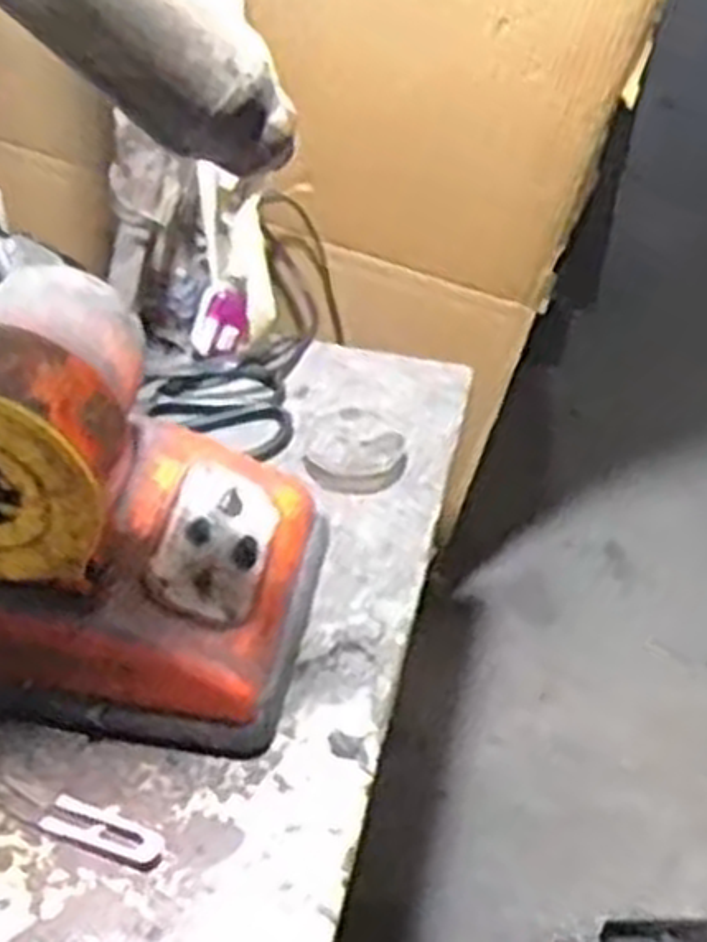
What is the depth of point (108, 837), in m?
0.681
